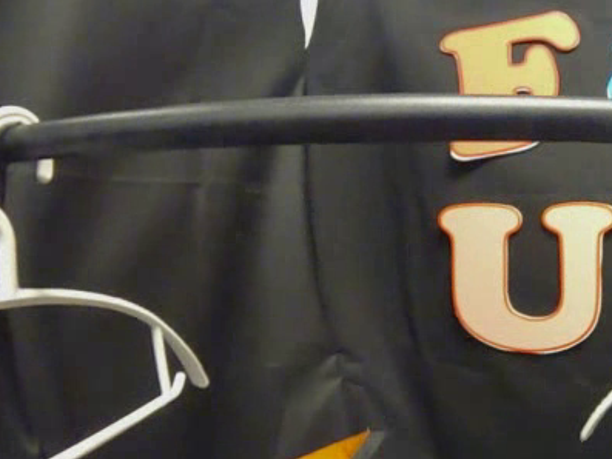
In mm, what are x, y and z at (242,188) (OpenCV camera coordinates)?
(-123, -84, 933)

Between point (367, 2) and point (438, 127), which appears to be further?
point (367, 2)

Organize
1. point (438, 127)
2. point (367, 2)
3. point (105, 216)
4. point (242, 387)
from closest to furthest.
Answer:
1. point (438, 127)
2. point (105, 216)
3. point (242, 387)
4. point (367, 2)

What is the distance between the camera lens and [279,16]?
112.0 centimetres

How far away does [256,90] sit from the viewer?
1.029m

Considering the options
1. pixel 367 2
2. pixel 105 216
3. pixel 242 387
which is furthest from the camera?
pixel 367 2

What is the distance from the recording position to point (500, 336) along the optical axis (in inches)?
34.33

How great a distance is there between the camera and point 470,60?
925 millimetres

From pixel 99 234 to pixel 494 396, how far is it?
0.787 m

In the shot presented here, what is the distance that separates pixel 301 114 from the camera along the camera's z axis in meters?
0.168

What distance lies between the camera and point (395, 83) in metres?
1.038

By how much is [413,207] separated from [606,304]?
0.443m

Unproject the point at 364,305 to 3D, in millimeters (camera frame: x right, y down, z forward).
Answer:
(117, 180, 1020)

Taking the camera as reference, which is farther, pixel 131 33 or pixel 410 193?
pixel 410 193

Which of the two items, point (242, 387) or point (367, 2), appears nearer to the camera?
point (242, 387)

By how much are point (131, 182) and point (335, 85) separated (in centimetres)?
59.0

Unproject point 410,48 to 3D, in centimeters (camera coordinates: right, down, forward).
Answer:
(21.1, -46.0, 102.2)

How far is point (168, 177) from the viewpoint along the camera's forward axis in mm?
802

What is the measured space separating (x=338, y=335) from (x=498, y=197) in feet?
1.518

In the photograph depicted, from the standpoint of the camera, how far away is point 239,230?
36.02 inches

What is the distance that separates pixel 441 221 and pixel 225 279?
1.426ft

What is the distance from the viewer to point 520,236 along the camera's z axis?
0.845 metres

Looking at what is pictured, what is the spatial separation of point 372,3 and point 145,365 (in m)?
1.019
